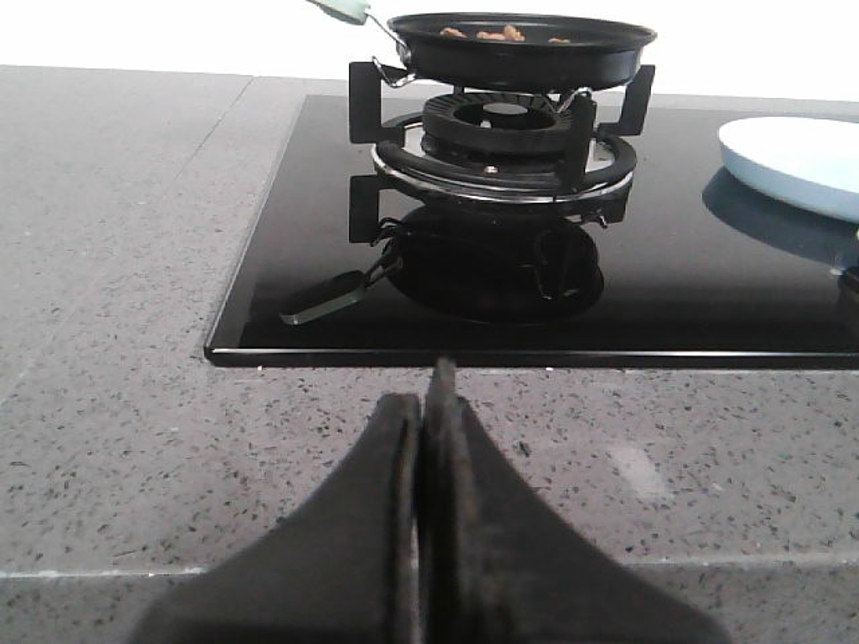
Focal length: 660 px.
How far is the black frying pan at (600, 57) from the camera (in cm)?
37.4
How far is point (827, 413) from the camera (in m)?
0.23
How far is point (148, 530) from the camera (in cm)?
17.3
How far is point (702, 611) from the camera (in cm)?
17.2
